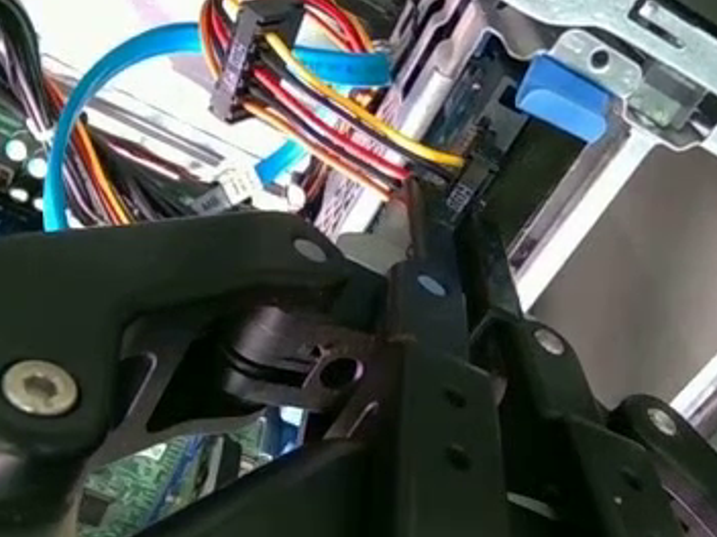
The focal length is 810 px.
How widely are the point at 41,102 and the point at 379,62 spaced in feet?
0.34

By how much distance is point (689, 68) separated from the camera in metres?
0.13

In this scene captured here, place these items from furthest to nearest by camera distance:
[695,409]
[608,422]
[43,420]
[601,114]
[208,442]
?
[208,442] > [695,409] > [601,114] > [608,422] > [43,420]

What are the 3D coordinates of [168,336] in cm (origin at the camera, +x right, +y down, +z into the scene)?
(-2.2, 0.8, 9.3)

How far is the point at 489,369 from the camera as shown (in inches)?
4.81

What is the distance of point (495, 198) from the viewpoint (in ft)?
0.54

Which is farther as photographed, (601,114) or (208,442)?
(208,442)

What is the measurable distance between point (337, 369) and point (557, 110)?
6.6cm

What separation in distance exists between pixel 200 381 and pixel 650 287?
0.17 m

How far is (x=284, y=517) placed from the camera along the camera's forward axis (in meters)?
0.07

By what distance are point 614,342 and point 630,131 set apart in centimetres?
10.8

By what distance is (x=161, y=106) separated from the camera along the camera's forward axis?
0.32 m

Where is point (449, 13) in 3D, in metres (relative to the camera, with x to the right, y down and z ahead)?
(0.022, -0.061, 0.192)

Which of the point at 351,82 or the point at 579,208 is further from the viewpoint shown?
the point at 351,82

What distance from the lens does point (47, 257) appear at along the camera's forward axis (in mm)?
86

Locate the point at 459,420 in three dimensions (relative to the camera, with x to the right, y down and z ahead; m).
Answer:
(0.011, 0.017, 0.087)

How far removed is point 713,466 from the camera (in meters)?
0.11

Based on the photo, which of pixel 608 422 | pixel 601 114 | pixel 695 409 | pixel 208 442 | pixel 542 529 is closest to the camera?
pixel 542 529

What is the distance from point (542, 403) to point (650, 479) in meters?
0.02

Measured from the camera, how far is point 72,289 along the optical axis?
0.08 m

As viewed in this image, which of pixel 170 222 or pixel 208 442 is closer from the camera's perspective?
pixel 170 222

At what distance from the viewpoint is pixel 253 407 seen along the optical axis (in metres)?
0.11

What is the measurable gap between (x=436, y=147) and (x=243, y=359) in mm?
71
